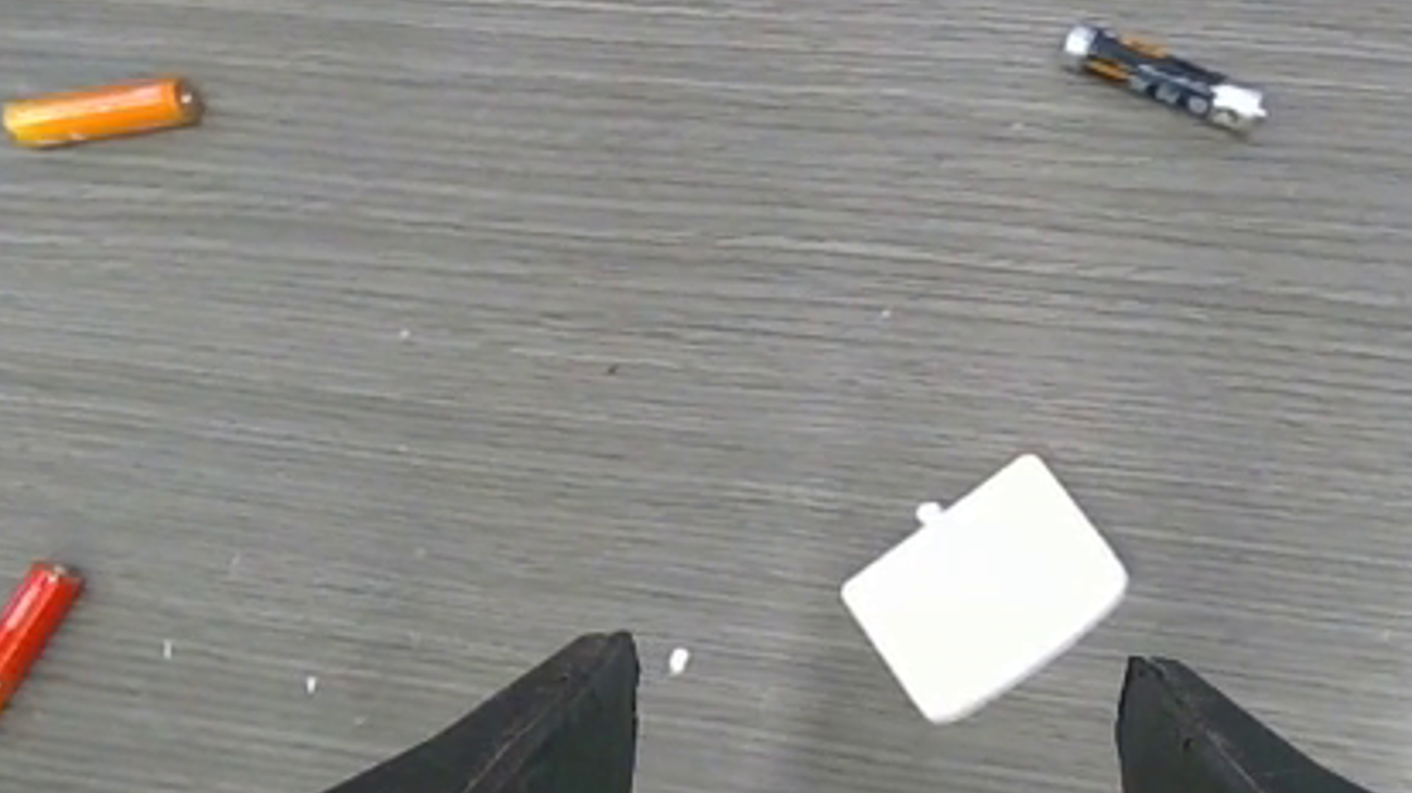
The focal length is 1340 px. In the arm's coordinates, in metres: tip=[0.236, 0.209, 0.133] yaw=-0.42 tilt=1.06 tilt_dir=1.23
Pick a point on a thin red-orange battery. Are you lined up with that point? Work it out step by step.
Thin red-orange battery: pixel (52, 589)
Spot straight below the gripper: (972, 720)
Offset right in the picture ~ -0.196 m
Offset up in the picture ~ 0.027 m
Picture right, in the arm's axes = (cos(yaw), sin(yaw)) = (cos(-0.42), sin(-0.42)) = (0.913, -0.408)
Picture up, in the arm's axes = (-sin(yaw), cos(yaw)) = (0.408, 0.913)
Move = offset right * picture right + offset up * picture up = -0.196 * (0.913, -0.408) + 0.027 * (0.408, 0.913) = (-0.168, 0.105) m
Goal = tip + move = (0.236, 0.209) + (-0.168, 0.105) = (0.068, 0.314) m
Length of the move = sqrt((-0.168)**2 + 0.105**2) = 0.198 m
Lined up (within 0.02 m)? 0.198 >= 0.02, so no
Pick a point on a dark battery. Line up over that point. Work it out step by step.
Dark battery: pixel (1116, 59)
Spot straight below the gripper: (972, 720)
Offset right in the picture ~ 0.031 m
Offset up in the picture ~ 0.133 m
Picture right, in the arm's axes = (cos(yaw), sin(yaw)) = (cos(-0.42), sin(-0.42)) = (0.913, -0.408)
Picture up, in the arm's axes = (-sin(yaw), cos(yaw)) = (0.408, 0.913)
Move = offset right * picture right + offset up * picture up = 0.031 * (0.913, -0.408) + 0.133 * (0.408, 0.913) = (0.083, 0.109) m
Goal = tip + move = (0.236, 0.209) + (0.083, 0.109) = (0.319, 0.318) m
Length of the move = sqrt(0.083**2 + 0.109**2) = 0.137 m
Lined up to begin with (within 0.02 m)? 0.137 >= 0.02, so no
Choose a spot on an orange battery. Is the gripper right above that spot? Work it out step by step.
Orange battery: pixel (158, 104)
Spot straight below the gripper: (972, 720)
Offset right in the picture ~ -0.180 m
Offset up in the picture ~ 0.136 m
Picture right, in the arm's axes = (cos(yaw), sin(yaw)) = (cos(-0.42), sin(-0.42)) = (0.913, -0.408)
Picture up, in the arm's axes = (-sin(yaw), cos(yaw)) = (0.408, 0.913)
Move = offset right * picture right + offset up * picture up = -0.180 * (0.913, -0.408) + 0.136 * (0.408, 0.913) = (-0.109, 0.198) m
Goal = tip + move = (0.236, 0.209) + (-0.109, 0.198) = (0.127, 0.407) m
Length of the move = sqrt((-0.109)**2 + 0.198**2) = 0.226 m
Lined up (within 0.02 m)? 0.226 >= 0.02, so no
